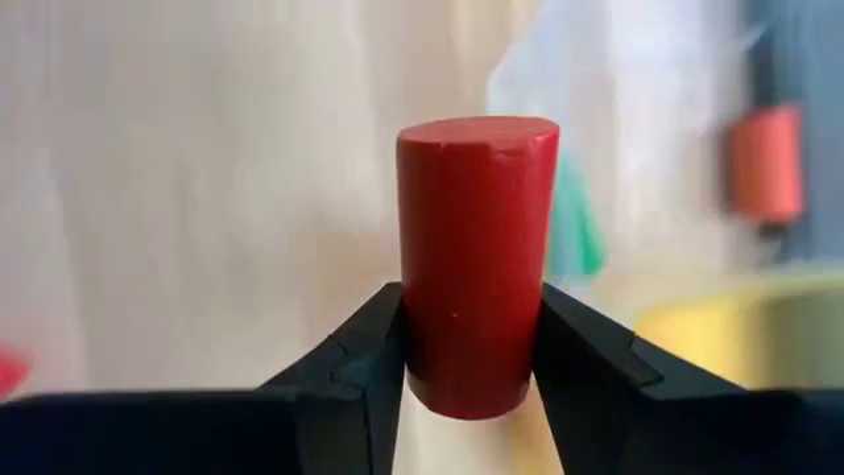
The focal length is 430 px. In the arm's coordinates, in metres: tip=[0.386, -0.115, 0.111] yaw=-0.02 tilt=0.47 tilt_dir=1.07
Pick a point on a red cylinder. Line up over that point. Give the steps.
Red cylinder: pixel (476, 264)
Spot straight below the gripper: (463, 310)
Offset right in the picture ≈ -0.008 m, after correcting for the viewing angle (in raw pixels, the point is right of the landing spot)
Offset up in the picture ≈ 0.012 m
Picture right, in the arm's axes = (cos(yaw), sin(yaw)) = (cos(-0.02), sin(-0.02)) = (1.000, -0.020)
Picture up, in the arm's axes = (-sin(yaw), cos(yaw)) = (0.020, 1.000)
Move = offset right × picture right + offset up × picture up = -0.008 × (1.000, -0.020) + 0.012 × (0.020, 1.000) = (-0.008, 0.012) m
Target = tip + move = (0.386, -0.115) + (-0.008, 0.012) = (0.378, -0.103) m
Length of the move = √((-0.008)² + 0.012²) = 0.014 m
Already lined up (within 0.02 m)? 0.014 < 0.02, so yes
